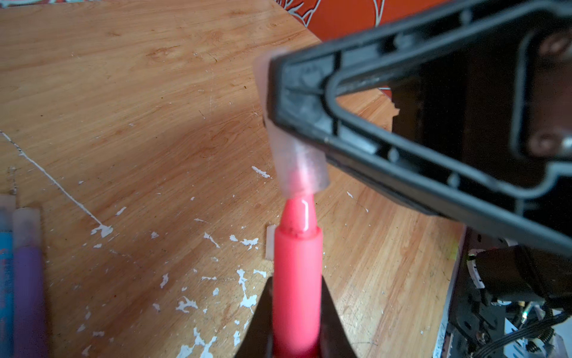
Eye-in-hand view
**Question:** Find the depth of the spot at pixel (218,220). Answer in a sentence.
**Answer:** The range from the camera to the spot at pixel (218,220) is 236 mm.

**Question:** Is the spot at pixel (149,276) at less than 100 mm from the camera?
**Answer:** Nope.

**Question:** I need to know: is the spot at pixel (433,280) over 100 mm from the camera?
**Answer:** Yep.

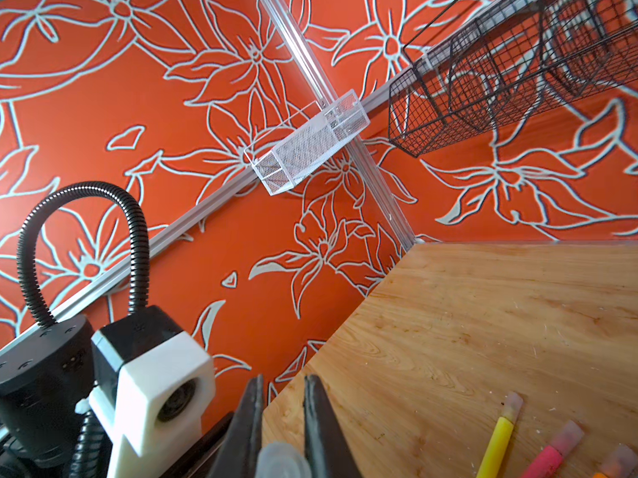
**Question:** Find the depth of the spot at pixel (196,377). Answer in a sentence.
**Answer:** The range from the camera to the spot at pixel (196,377) is 115 mm.

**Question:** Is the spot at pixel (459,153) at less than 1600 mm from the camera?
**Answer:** Yep.

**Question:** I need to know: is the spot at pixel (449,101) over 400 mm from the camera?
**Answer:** Yep.

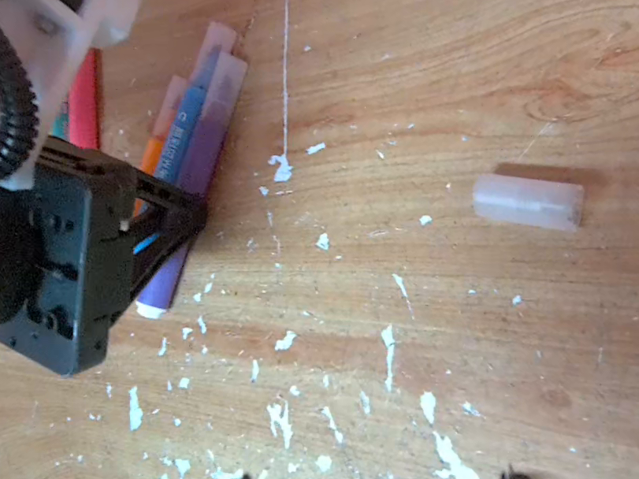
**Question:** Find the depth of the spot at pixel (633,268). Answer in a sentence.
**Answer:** The range from the camera to the spot at pixel (633,268) is 163 mm.

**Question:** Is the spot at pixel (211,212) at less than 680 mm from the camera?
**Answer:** Yep.

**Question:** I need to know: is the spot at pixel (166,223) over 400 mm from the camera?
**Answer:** Nope.

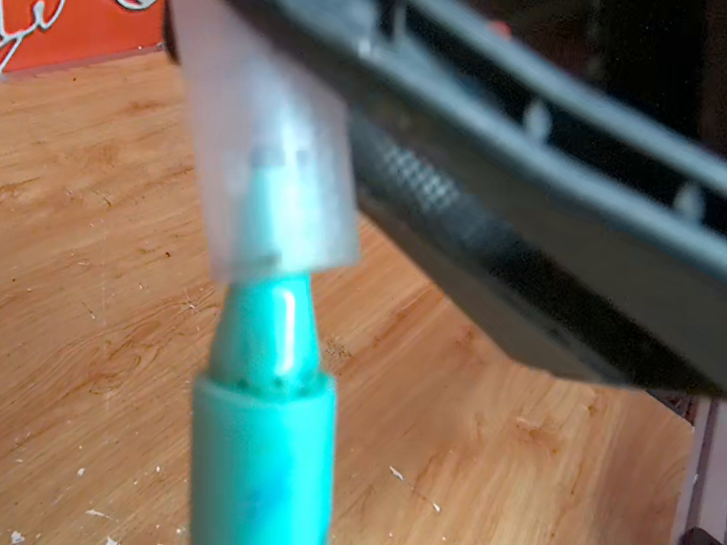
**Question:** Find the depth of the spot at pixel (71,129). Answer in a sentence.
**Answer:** The range from the camera to the spot at pixel (71,129) is 567 mm.

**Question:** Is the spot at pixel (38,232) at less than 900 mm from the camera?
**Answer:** Yep.

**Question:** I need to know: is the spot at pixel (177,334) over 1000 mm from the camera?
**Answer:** Nope.

